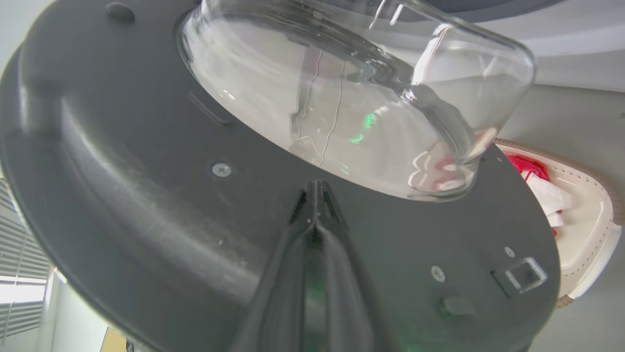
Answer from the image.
What's the range from the camera to the spot at pixel column 532, row 22? Answer in millimetres. -> 255 millimeters
The spot at pixel column 557, row 38 and the spot at pixel column 548, row 208: which one is nearer to the camera? -> the spot at pixel column 557, row 38
If I drew a straight line from the spot at pixel column 547, row 178 to the spot at pixel column 565, row 120, how long would it be? Answer in millimetres. -> 111 millimeters
Depth estimate for the spot at pixel column 554, row 69, please. Answer in millimetres. -> 325 millimeters
